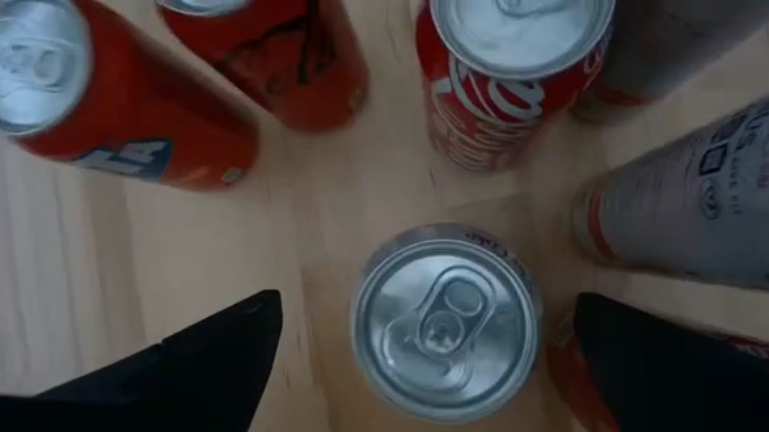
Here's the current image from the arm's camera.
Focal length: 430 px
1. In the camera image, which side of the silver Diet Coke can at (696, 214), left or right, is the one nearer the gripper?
left
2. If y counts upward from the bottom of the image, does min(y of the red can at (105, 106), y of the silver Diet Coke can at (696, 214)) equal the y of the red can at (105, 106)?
no
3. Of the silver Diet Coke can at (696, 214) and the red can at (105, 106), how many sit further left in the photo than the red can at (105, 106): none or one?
none
